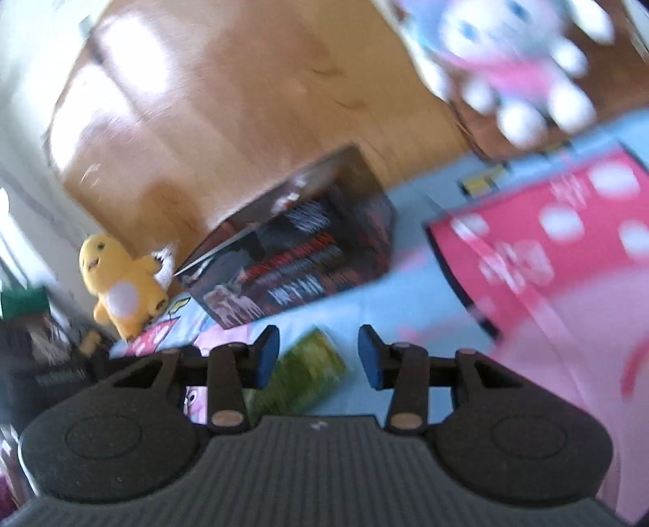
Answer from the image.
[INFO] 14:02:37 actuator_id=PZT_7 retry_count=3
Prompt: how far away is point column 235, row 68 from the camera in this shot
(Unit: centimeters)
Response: Around 35 centimeters.

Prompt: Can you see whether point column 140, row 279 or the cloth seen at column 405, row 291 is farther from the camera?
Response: I think point column 140, row 279.

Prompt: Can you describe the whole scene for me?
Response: A black two-fingered gripper reaches in from the bottom over a light blue printed cloth with a dark box and a green packet on it. A yellow plush duck sits to the left and a pastel plush toy is at the upper right, with a shiny wooden panel behind. On the right is a pink item with white polka dots and a bow design.

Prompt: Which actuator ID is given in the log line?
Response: The actuator ID is PZT_7.

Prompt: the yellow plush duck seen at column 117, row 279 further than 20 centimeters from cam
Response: yes

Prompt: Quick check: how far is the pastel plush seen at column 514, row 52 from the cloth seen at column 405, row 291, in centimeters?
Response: approx 23 centimeters

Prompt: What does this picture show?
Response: It shows a gripper in front of a blue printed cloth holding a dark box, a green packet and soft toys, with a wooden panel behind.

